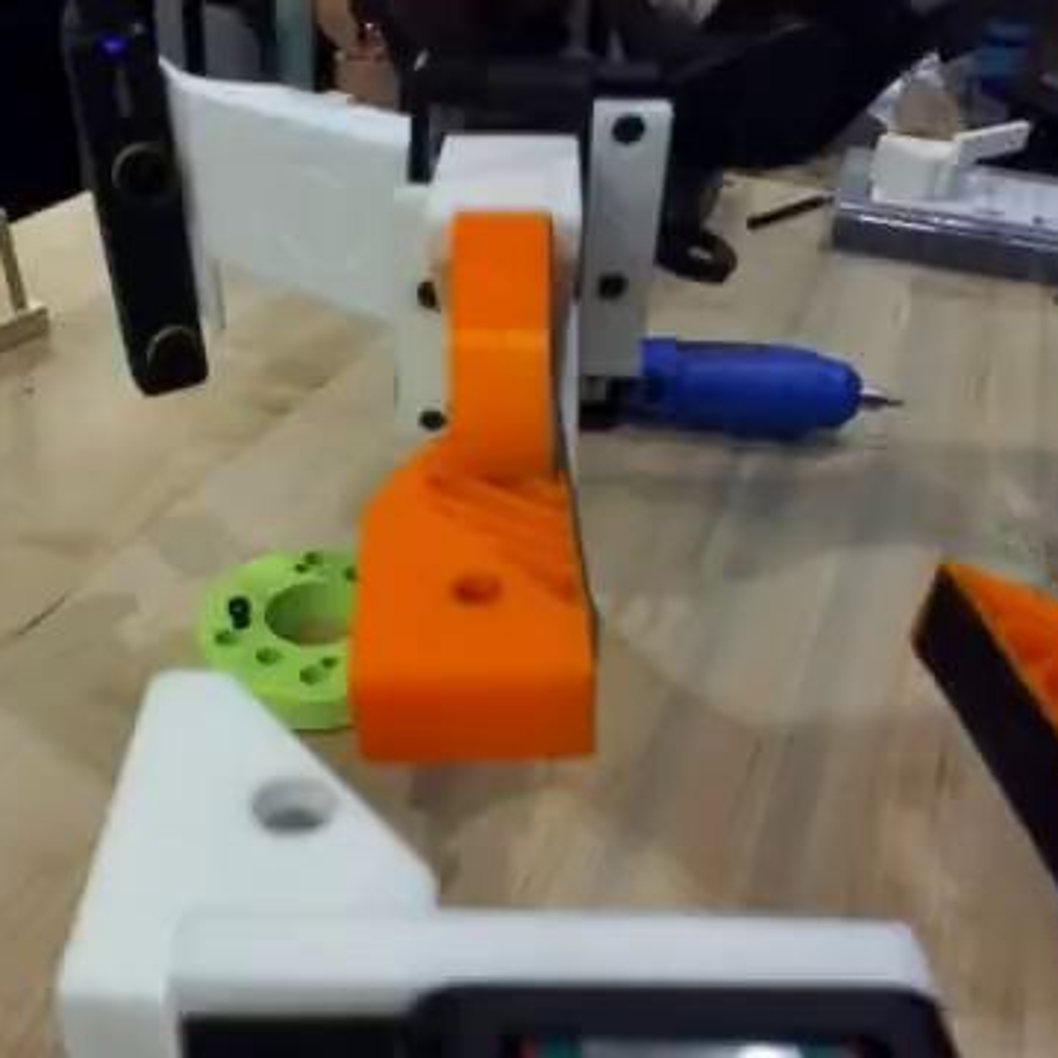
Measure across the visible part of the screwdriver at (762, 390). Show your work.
Physical size ≈ 4.7 cm
Endpoints: (760, 434), (766, 344)
Size in the image = √((766 − 760)² + (434 − 344)²) = 90 px
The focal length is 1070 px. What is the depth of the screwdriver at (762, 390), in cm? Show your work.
Depth = focal length × physical size ÷ size in the image = 1070 × 4.7 ÷ 90 = 55.9 cm
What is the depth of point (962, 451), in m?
0.57
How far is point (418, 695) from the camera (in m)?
0.15
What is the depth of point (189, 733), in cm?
14.6
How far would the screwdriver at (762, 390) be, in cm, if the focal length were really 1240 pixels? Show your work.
Depth = focal length × physical size ÷ size in the image = 1240 × 4.7 ÷ 90 = 64.8 cm
